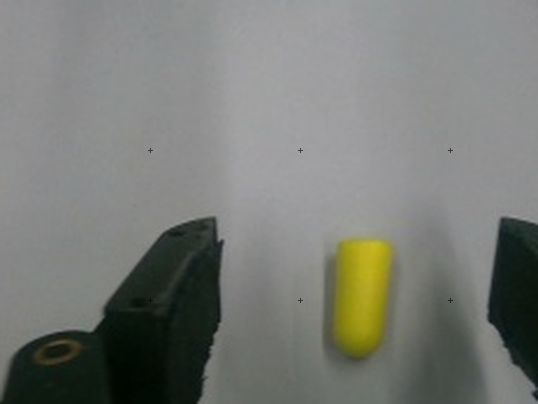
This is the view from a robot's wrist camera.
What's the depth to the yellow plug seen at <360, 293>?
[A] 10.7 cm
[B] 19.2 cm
A
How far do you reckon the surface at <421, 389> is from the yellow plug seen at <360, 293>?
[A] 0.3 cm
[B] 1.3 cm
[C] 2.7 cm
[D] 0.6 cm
C
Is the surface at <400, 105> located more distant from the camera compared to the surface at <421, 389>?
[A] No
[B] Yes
B
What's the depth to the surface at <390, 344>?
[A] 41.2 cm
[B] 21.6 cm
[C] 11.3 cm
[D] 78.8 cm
C
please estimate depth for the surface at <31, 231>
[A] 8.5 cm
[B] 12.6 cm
B
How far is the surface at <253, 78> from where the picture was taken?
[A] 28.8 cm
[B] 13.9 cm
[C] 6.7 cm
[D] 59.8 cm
B
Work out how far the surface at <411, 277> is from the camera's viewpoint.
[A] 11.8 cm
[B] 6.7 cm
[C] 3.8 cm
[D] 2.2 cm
A
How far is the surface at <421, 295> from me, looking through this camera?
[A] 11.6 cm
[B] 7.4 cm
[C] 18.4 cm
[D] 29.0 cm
A
